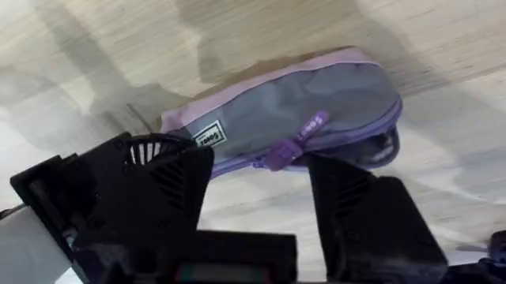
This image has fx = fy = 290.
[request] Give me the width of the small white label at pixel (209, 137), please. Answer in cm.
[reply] about 1.9 cm
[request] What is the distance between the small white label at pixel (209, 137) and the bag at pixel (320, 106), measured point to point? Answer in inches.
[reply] about 3.9 in
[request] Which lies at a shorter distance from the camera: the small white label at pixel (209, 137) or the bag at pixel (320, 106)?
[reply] the bag
